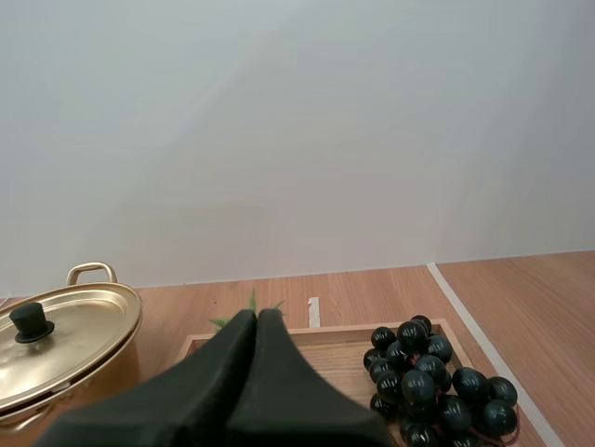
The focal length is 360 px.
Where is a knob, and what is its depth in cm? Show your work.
Position in the image: (28, 317)
Opposite edges: (21, 306), (38, 339)
Apparent size = √((38 - 21)² + (339 - 306)²) = 37 px
Real size ≈ 3.1 cm
Depth = focal length · real size / apparent size = 360 · 3.1 / 37 = 30.2 cm
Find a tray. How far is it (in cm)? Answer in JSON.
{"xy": [333, 351], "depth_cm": 35.0}
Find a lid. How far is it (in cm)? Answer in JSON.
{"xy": [59, 332], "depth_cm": 30.7}
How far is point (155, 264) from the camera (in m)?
0.512
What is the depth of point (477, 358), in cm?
33.4
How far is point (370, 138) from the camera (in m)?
0.440
